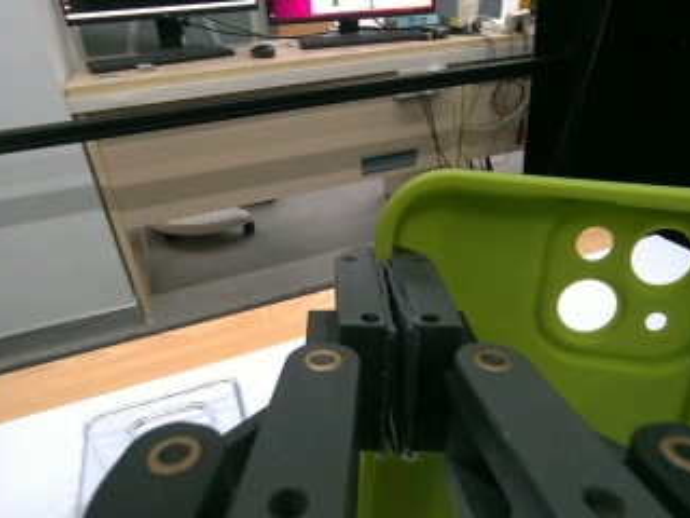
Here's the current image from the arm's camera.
Depth of pixel (x=212, y=139) from the viewer?
(1) 5.42 meters (2) 10.71 meters (3) 2.74 meters (4) 1.39 meters
4
Pick the nearer of pixel (x=54, y=462) and pixel (x=108, y=145).
(1) pixel (x=108, y=145) (2) pixel (x=54, y=462)
2
the depth at pixel (x=70, y=150)?
(1) 5.70 meters (2) 1.22 meters (3) 12.32 meters (4) 2.64 meters
2
If I'm looking through this camera, how far away is pixel (x=417, y=145)?
(1) 1.66 meters (2) 5.20 meters (3) 0.94 meters (4) 2.94 meters
1
Between pixel (x=417, y=145) and pixel (x=108, y=145), what's the distance?
(1) 1.76 meters (2) 0.99 meters (3) 3.10 meters (4) 0.56 meters
2
what's the real distance pixel (x=70, y=150) to pixel (x=212, y=139)
(1) 0.38 meters (2) 0.75 meters (3) 0.10 meters (4) 0.19 meters
1
